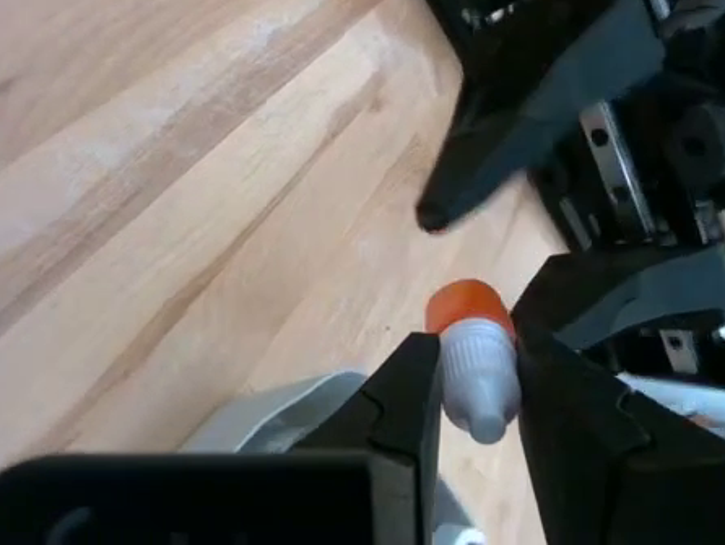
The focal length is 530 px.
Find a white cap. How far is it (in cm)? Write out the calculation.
Position in the image: (478, 355)
Edges: (476, 317), (485, 442)
Span in pixels = sqrt((485 - 476)^2 + (442 - 317)^2) = 125 px
Physical span ≈ 2.4 cm
Depth = focal length * physical span / span in pixels = 530 * 2.4 / 125 = 10.2 cm
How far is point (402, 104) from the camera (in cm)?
42.2
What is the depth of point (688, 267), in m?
0.149
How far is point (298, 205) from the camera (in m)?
0.321
